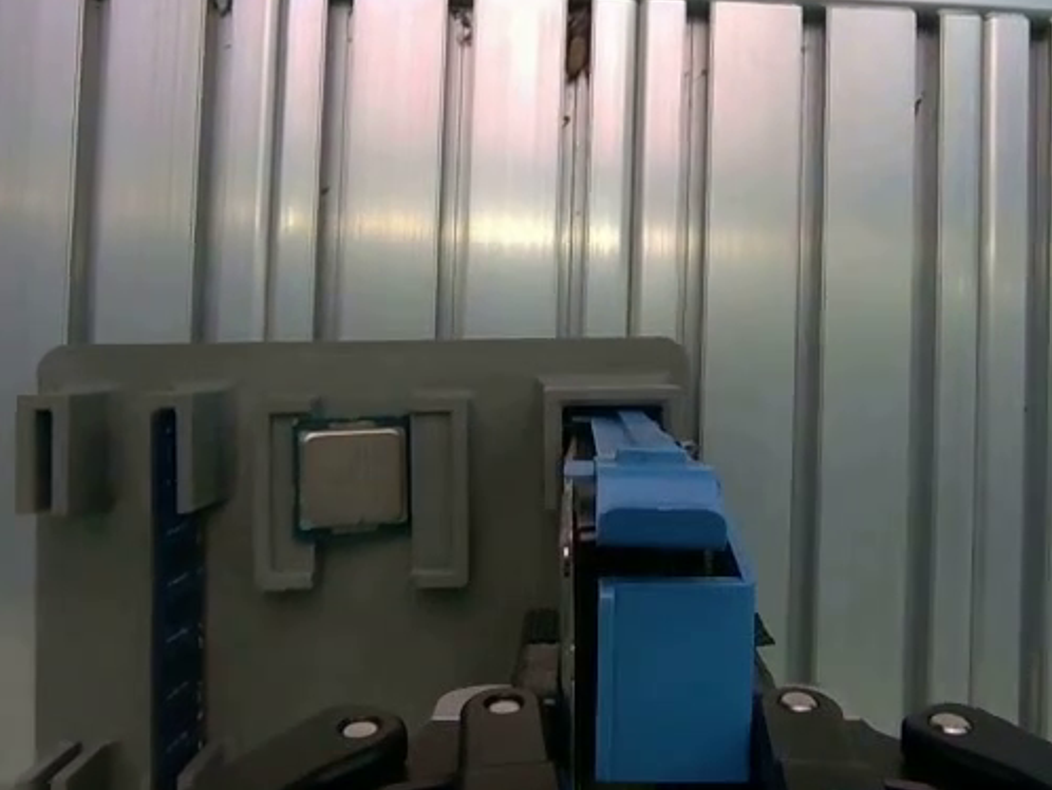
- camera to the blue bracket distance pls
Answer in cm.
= 11.2
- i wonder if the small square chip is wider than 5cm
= Nope.
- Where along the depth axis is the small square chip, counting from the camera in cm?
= 25.8
